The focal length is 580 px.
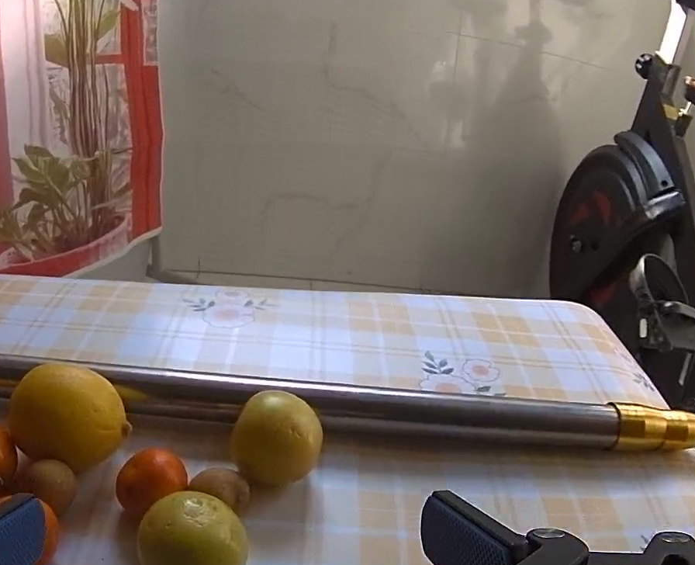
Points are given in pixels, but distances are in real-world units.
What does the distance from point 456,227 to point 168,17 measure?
0.86m

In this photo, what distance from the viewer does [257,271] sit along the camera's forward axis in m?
1.49

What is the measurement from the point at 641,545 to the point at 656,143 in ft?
2.97

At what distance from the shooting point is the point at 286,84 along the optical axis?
4.233 ft

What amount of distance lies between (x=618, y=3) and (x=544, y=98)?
0.35m

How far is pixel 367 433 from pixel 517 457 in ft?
0.30

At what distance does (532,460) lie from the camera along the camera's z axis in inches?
12.64

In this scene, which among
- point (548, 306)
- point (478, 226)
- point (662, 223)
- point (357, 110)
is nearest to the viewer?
point (548, 306)

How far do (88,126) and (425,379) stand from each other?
0.89m

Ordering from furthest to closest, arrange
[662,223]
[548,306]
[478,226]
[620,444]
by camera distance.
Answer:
[478,226] → [662,223] → [548,306] → [620,444]

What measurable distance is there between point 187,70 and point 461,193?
2.375 ft

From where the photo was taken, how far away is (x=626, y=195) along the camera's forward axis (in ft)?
3.39

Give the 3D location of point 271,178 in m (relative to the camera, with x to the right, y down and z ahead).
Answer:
(-0.177, -0.254, 1.388)

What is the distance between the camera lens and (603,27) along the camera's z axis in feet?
4.18

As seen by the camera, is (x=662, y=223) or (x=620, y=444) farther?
(x=662, y=223)

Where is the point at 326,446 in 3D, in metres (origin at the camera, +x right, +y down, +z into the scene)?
(-0.011, 0.090, 0.311)

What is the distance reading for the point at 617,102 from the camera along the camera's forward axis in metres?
1.35

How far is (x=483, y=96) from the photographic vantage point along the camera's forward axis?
1339mm

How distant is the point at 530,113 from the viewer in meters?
1.36

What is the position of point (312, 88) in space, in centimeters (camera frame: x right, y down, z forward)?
(-6.6, -45.2, 130.2)

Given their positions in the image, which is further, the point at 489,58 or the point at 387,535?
the point at 489,58

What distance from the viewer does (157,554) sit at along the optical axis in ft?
0.66

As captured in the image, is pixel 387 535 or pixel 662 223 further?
pixel 662 223
